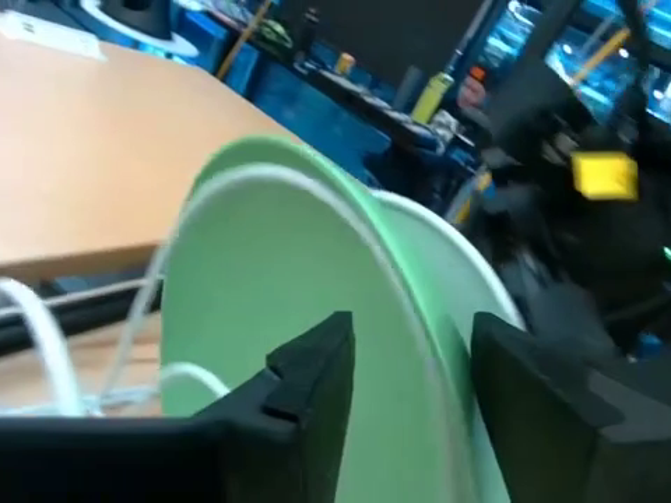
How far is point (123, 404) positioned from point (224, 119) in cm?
79.9

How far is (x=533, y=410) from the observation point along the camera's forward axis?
0.235ft

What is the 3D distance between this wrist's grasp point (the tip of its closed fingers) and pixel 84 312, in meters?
0.330

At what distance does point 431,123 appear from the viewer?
190.8 cm

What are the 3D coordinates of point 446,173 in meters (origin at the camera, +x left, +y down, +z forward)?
(-0.445, -0.309, 1.785)

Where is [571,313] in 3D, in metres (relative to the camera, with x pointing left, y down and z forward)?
(-0.084, 0.022, 0.156)

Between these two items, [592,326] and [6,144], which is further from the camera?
[6,144]

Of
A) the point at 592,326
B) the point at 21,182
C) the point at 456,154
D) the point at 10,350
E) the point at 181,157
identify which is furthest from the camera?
the point at 456,154

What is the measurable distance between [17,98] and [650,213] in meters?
0.752

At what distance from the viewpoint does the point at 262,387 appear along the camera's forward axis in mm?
67

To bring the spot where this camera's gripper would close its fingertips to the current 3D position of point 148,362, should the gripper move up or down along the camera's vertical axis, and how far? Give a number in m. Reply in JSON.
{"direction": "down", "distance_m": 0.066}

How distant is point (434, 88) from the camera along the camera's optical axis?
197.9 centimetres

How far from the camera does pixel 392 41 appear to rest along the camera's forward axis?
2.662 m

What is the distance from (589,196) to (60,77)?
0.859 metres

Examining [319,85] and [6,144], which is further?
[319,85]

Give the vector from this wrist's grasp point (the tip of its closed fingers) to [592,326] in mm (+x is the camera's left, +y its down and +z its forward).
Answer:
(-71, 6, 41)

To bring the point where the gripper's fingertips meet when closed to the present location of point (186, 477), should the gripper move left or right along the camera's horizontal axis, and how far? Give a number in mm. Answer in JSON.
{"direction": "left", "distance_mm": 28}

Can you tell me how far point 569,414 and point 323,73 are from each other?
1887 mm

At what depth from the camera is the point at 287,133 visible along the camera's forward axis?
1.176 m

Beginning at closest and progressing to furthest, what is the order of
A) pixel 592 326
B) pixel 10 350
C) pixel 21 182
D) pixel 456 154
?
pixel 592 326, pixel 10 350, pixel 21 182, pixel 456 154

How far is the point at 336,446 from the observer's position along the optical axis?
0.081m

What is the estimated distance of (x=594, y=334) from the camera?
0.478 feet

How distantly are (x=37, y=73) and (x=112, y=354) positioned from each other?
1.989 ft

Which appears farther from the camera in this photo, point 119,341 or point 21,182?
point 21,182

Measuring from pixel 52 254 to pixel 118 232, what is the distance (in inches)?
3.12

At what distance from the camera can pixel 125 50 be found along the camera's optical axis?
1.089 meters

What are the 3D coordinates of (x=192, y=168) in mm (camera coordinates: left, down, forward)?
(220, -128, 711)
